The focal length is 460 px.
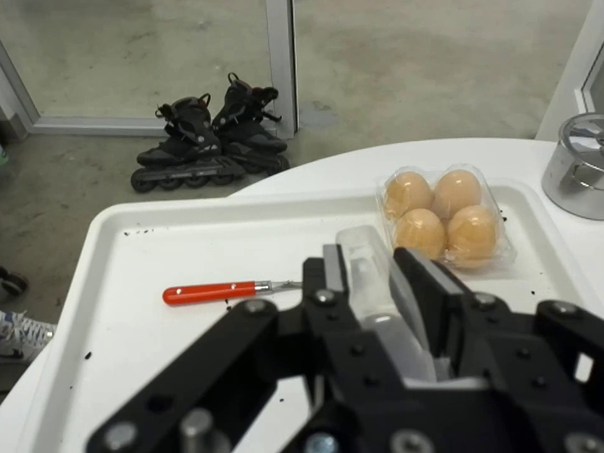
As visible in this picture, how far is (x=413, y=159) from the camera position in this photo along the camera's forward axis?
0.549m

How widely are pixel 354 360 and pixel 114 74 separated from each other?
2.216m

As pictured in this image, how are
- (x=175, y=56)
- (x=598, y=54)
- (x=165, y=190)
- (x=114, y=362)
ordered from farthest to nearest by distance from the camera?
(x=175, y=56) > (x=165, y=190) > (x=598, y=54) > (x=114, y=362)

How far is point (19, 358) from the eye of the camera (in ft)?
3.685

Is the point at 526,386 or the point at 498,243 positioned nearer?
the point at 526,386

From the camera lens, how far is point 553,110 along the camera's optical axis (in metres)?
1.456

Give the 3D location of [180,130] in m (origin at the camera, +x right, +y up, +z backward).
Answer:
(-0.391, 0.308, -1.465)

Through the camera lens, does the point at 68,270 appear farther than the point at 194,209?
Yes

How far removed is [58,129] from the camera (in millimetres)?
1838

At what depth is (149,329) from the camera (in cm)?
40.8

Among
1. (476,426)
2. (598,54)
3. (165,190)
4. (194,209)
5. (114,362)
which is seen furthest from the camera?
(165,190)

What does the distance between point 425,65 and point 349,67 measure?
324 mm

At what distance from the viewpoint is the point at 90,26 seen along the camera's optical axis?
2346 mm

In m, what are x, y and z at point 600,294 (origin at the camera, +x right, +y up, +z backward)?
(0.259, -0.060, -0.414)

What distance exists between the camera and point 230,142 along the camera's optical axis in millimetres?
1490

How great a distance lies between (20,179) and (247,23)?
1.275 meters

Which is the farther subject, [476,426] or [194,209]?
[194,209]

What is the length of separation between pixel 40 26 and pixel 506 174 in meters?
2.610

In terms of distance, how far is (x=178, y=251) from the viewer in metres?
0.465

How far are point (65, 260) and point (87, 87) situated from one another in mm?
942

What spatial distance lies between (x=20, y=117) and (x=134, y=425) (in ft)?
6.992

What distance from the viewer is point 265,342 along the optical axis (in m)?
0.112

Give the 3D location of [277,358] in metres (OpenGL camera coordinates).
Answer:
(-0.007, -0.034, -0.119)
